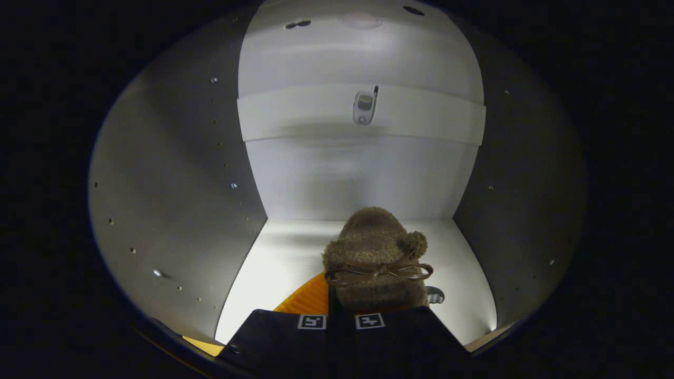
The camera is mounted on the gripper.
When the metal fitting at column 364, row 107 and the spot at pixel column 330, row 167 are compared by camera distance, the farther is the spot at pixel column 330, row 167.
Seen from the camera, the horizontal rail at column 295, row 113 lies at a depth of 183 millimeters.
Between the spot at pixel column 374, row 203 and the spot at pixel column 378, row 93, the object deeper in the scene is the spot at pixel column 374, row 203.
Between the metal fitting at column 364, row 107 and the spot at pixel column 293, row 82, the distance is 93 millimeters.
The real-world distance between the spot at pixel column 374, row 203 and the horizontal rail at column 295, row 113 is approximately 185 millimeters.
In this photo, of the spot at pixel column 243, row 233 and the spot at pixel column 284, row 225, the more distant one is the spot at pixel column 284, row 225.
A straight line from the spot at pixel column 197, row 236 to the spot at pixel column 284, row 225 would be 162 millimeters long.
In camera coordinates, the spot at pixel column 293, row 82 has a depth of 157 millimeters.
